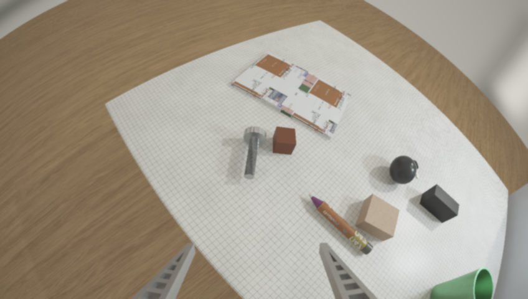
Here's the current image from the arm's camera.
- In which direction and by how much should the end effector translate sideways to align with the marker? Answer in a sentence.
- In the left-right direction, the marker is displaced from the claw by 12.2 cm to the right.
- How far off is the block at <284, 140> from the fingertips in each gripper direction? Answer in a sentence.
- In the tool frame, the block at <284, 140> is offset from the fingertips by 3.6 cm to the right, 1.6 cm up and 28.0 cm forward.
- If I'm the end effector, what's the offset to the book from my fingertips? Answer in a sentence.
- Seen from the gripper's frame, the fingertips reach the book by moving 6.8 cm to the right, 10.0 cm up and 39.8 cm forward.
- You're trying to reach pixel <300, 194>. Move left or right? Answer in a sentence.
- To line up with pixel <300, 194>, the gripper must shift right.
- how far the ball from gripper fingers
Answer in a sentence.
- Distance from the claw tips to the ball is estimated at 37.2 cm.
